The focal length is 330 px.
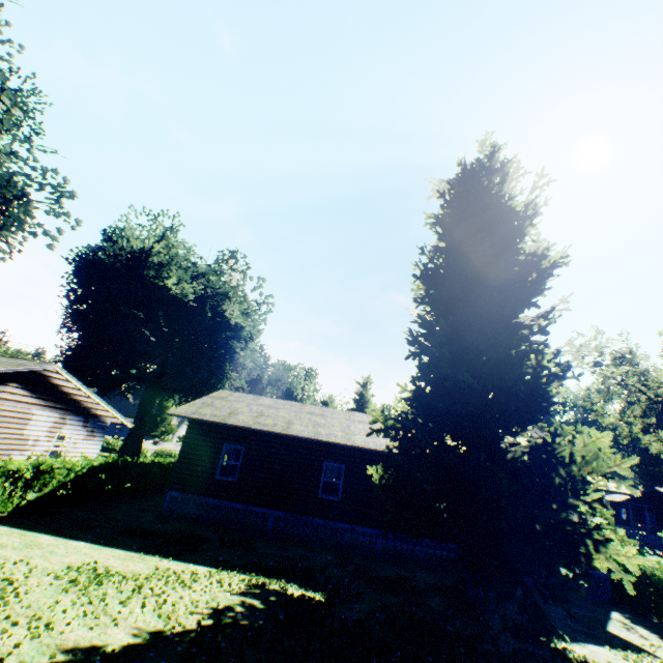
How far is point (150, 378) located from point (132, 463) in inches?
713

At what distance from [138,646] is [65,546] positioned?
19.8 feet

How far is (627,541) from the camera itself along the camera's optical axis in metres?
10.9

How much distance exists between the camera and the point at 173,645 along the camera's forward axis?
6469 millimetres

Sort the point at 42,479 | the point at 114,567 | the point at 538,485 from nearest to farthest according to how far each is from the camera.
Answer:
the point at 114,567
the point at 538,485
the point at 42,479

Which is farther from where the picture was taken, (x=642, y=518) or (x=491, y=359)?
(x=642, y=518)

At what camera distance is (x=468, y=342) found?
13258 mm

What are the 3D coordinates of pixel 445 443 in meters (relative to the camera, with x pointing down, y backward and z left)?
(4.42, -13.03, -4.50)

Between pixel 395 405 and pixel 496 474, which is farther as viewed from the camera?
pixel 395 405

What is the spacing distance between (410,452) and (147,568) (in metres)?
9.51

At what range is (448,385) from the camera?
12500 millimetres

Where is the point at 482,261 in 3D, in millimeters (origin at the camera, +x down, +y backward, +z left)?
(-2864, -13578, -6174)

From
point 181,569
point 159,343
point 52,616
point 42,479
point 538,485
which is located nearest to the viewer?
point 52,616

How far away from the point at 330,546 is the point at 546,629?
8.36 m

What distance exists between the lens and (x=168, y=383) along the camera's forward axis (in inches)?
1361

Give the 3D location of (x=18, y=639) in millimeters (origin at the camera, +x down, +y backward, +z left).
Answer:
(5487, -5902, 5580)

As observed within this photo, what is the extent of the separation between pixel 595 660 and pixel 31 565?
1515 cm

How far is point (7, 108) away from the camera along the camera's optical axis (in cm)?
1289

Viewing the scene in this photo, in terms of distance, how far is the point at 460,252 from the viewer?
14312 mm

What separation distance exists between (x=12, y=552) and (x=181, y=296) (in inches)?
863

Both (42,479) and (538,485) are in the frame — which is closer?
(538,485)

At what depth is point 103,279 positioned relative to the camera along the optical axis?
25812mm

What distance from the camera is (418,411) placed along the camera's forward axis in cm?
1422
